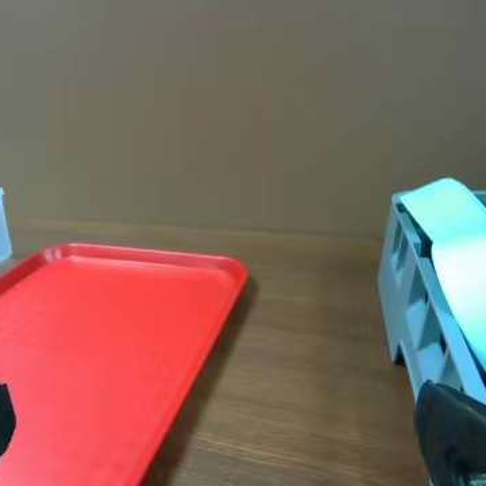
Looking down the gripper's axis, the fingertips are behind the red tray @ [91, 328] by 0.30 meters.
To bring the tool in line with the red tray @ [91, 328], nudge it left.
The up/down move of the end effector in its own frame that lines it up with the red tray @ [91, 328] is 0.20 meters down.
